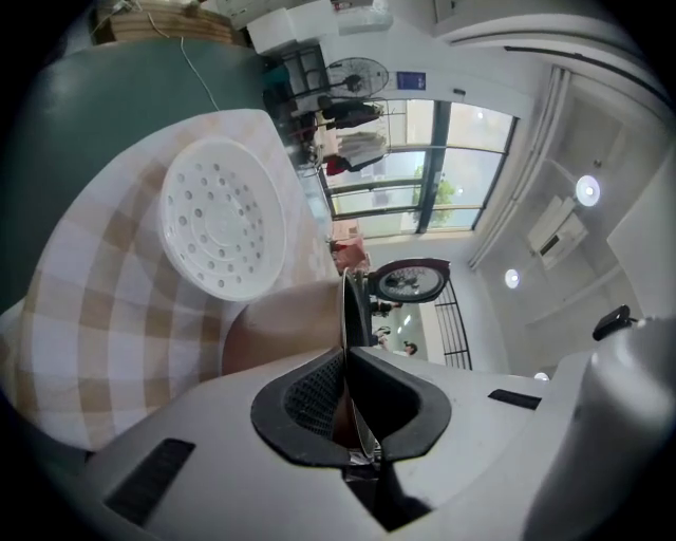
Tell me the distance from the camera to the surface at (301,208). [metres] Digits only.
0.49
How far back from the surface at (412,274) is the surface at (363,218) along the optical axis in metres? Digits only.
3.67
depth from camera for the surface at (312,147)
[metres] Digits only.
2.24
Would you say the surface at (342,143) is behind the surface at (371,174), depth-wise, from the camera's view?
no
